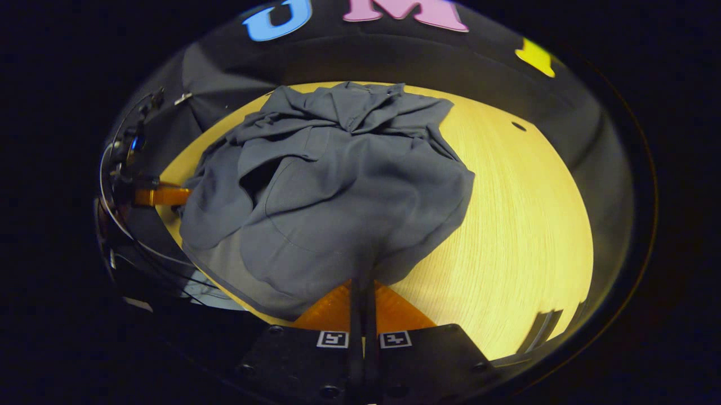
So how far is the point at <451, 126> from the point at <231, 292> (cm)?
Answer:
About 45.2 centimeters apart.
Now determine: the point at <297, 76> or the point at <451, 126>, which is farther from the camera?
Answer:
That's the point at <297, 76>.
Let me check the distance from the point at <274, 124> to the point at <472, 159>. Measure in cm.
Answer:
Roughly 35.2 centimeters.
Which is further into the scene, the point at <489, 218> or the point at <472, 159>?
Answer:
It's the point at <472, 159>.
